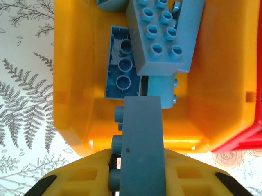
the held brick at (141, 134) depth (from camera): 2.9 inches
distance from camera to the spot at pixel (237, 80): 4.0 inches
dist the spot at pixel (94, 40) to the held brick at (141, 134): 4.6 inches
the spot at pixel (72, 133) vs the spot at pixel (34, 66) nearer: The spot at pixel (72, 133)
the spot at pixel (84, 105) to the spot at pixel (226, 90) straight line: 4.1 inches
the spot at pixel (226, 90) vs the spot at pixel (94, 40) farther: The spot at pixel (94, 40)
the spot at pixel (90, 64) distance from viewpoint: 5.5 inches
